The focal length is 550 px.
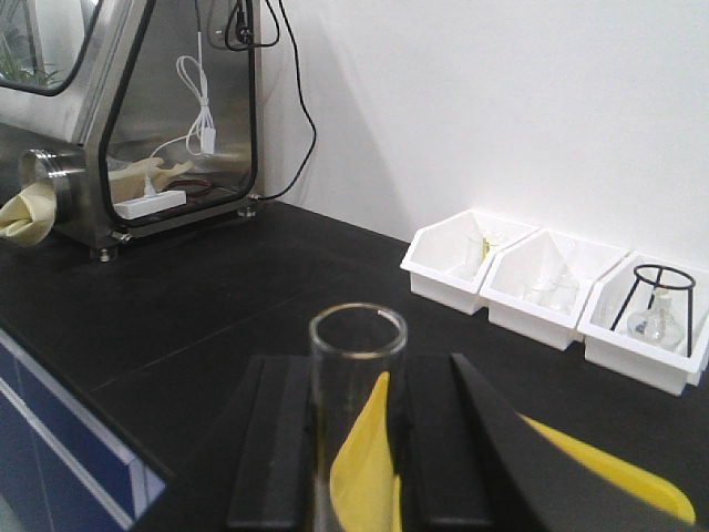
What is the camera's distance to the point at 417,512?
75mm

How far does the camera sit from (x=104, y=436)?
77.3cm

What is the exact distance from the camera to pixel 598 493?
7.0 cm

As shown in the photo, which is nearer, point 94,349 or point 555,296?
point 94,349

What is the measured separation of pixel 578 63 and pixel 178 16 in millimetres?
766

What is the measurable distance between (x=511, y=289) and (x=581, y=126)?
304 millimetres

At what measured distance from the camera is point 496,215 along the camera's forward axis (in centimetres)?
108.9

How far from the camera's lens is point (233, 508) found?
72 millimetres

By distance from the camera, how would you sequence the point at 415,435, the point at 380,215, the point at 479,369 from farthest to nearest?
1. the point at 380,215
2. the point at 479,369
3. the point at 415,435

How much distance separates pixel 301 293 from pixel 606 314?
502mm

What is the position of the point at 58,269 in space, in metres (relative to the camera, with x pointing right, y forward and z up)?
(-0.561, 1.052, -0.037)

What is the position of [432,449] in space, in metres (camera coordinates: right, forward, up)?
(0.012, 0.084, -0.031)

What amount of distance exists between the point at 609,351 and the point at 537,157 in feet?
1.26

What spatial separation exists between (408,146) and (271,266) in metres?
0.39

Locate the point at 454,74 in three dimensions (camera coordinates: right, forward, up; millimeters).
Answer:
(199, 1070, 344)

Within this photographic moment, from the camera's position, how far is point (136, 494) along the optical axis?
77.4 cm

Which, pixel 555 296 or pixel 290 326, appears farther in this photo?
pixel 555 296

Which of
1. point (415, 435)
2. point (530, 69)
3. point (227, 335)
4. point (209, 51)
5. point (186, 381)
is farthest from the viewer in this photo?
point (209, 51)

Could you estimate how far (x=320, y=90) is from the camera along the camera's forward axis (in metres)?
1.30

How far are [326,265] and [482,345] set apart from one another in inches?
15.02

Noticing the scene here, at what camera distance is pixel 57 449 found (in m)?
0.95

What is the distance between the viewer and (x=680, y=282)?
825mm

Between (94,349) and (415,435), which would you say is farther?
(94,349)
